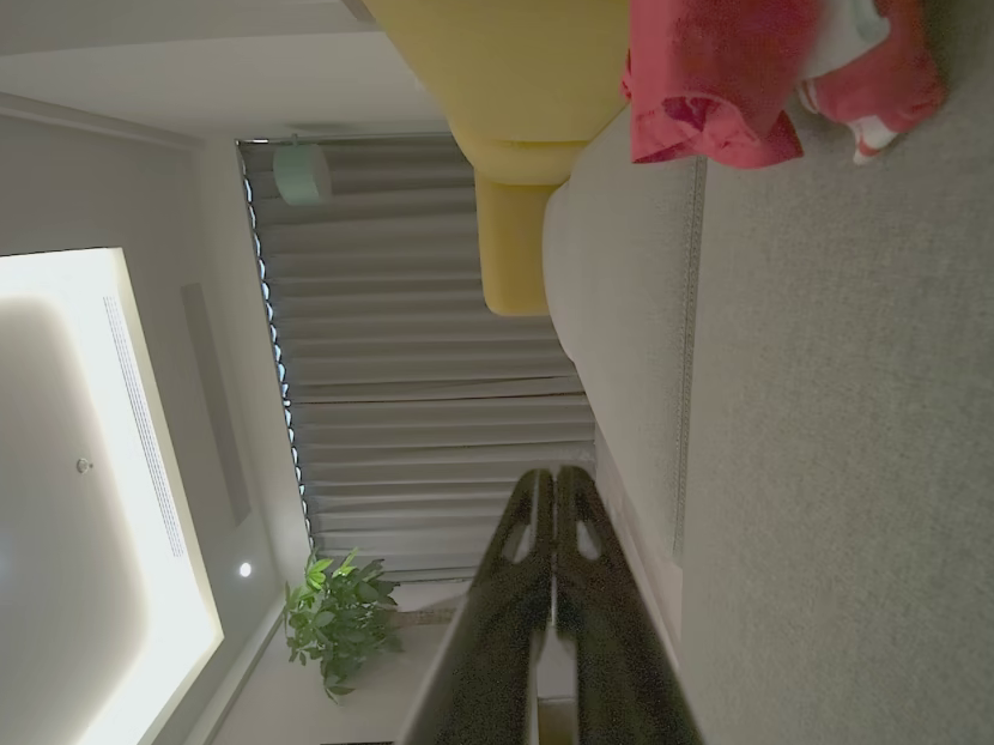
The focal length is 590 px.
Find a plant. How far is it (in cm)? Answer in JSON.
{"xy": [338, 615], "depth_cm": 333.3}
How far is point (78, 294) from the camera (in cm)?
248.5
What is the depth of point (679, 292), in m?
0.558
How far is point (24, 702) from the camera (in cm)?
220.0
